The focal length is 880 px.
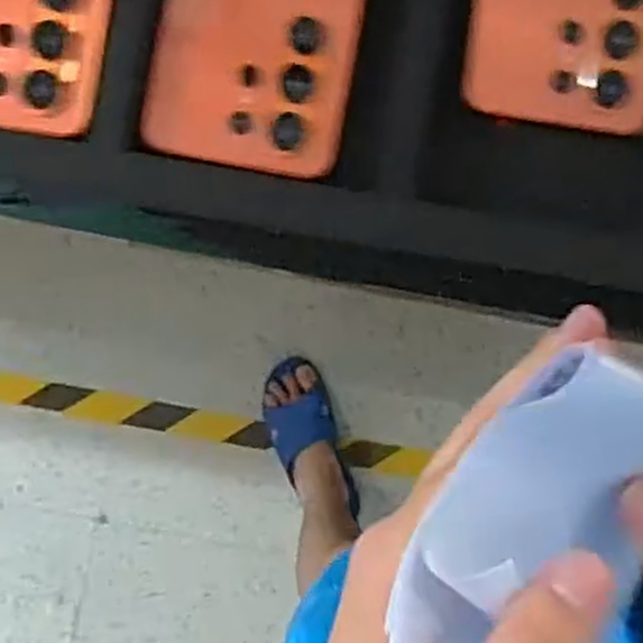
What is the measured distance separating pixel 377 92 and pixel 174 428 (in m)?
1.105

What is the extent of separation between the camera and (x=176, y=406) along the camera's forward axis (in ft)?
4.614

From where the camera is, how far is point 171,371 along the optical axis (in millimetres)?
1458

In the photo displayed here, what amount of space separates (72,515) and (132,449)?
0.135m

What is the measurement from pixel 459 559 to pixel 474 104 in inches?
7.95

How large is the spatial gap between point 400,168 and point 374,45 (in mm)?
53

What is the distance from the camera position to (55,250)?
138.5 cm

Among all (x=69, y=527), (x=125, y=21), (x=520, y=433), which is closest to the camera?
(x=520, y=433)

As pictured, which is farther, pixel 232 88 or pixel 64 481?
pixel 64 481

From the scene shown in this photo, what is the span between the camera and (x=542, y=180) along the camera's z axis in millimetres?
370

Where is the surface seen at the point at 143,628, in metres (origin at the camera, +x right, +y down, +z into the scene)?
(-0.273, 0.472, 1.415)

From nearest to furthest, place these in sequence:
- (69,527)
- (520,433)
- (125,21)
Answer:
(520,433) < (125,21) < (69,527)

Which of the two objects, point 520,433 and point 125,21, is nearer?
point 520,433

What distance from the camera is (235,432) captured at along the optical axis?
1.421 meters

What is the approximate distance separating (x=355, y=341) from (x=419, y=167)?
1076mm

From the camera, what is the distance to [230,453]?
1422mm

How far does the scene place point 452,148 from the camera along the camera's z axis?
1.200 ft

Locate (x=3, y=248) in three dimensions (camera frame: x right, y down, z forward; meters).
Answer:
(-0.487, -0.115, 1.387)

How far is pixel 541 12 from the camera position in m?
0.354

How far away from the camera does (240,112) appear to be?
0.365 metres

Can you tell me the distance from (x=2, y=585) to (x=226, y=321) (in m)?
0.526

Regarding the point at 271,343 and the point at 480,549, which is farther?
the point at 271,343

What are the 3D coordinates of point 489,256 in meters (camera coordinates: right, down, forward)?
(0.072, -0.028, 0.371)
